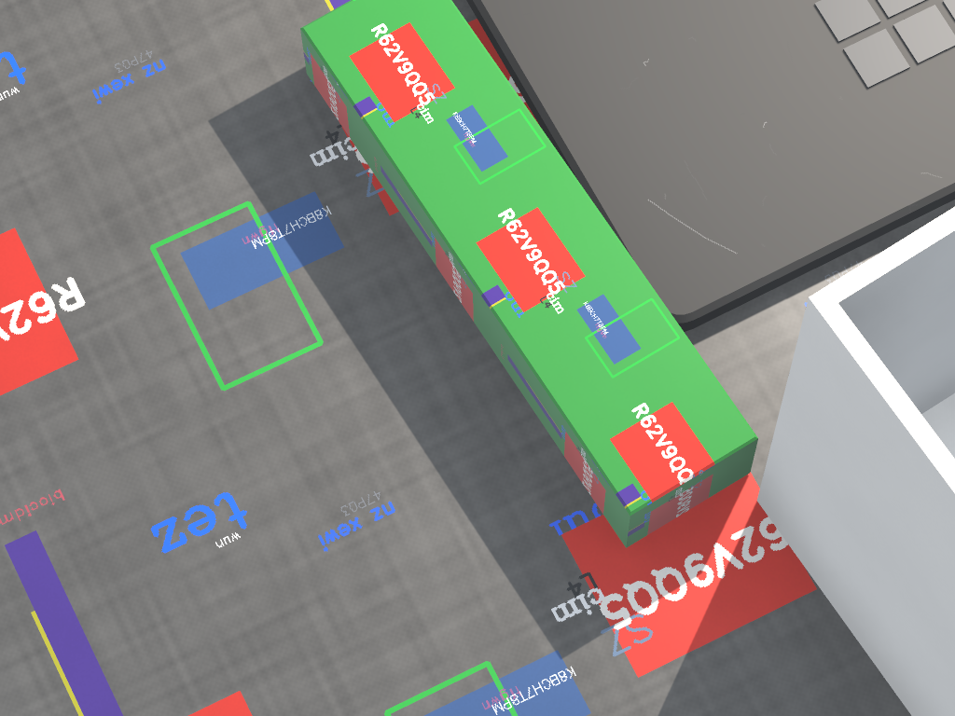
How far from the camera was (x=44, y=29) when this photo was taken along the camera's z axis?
993 mm

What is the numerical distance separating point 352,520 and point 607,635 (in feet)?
0.288

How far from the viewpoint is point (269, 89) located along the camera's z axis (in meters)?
0.985

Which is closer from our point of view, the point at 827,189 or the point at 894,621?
the point at 894,621

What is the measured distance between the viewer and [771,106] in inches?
38.09

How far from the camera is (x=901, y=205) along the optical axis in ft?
3.131

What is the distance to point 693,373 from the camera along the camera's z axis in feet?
2.987

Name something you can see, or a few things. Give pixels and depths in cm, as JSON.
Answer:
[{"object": "box", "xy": [531, 259], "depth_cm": 92.5}]

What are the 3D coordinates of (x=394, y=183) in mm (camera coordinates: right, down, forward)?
(-27, -56, 951)

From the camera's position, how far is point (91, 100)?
0.984 m

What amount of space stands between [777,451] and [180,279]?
20.9cm

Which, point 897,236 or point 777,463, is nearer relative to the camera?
point 777,463

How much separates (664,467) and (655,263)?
80 mm

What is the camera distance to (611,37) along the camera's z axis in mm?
977

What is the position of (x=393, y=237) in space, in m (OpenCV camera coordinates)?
(-0.028, -0.039, 0.965)

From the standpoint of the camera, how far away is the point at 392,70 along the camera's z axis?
3.112 feet

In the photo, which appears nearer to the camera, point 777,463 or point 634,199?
point 777,463

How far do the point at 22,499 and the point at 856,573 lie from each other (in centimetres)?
26.3
